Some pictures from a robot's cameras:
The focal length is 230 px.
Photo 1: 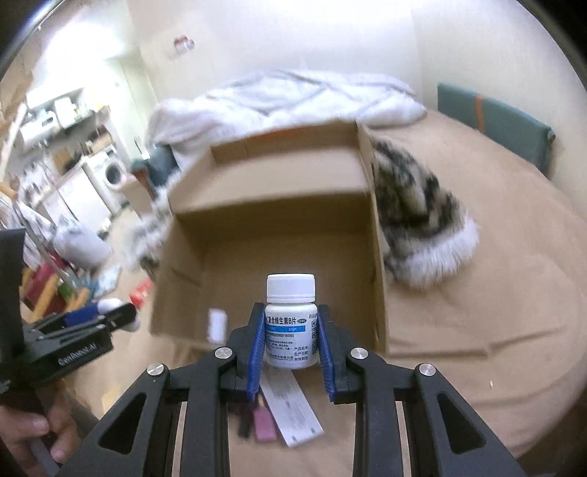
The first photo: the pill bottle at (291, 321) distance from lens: 101 mm.
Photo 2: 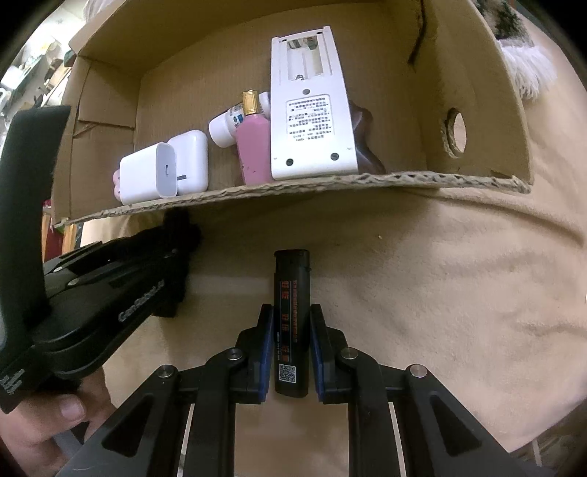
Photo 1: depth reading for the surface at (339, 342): 85 mm.
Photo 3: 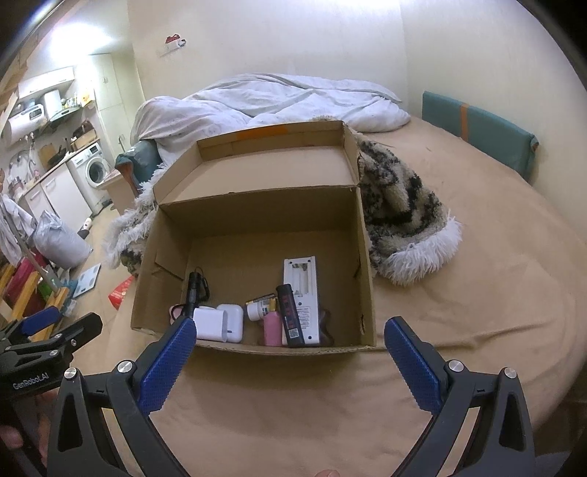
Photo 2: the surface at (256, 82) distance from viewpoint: 135 mm.
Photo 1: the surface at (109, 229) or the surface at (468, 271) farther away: The surface at (109, 229).
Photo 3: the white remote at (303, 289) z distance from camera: 285 mm.
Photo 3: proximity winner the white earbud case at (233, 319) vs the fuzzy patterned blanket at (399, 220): The white earbud case.
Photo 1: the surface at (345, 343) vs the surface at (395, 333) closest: The surface at (345, 343).
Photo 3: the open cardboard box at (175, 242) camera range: 328 mm.
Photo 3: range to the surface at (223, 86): 1133 mm.
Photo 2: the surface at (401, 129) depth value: 116 mm.
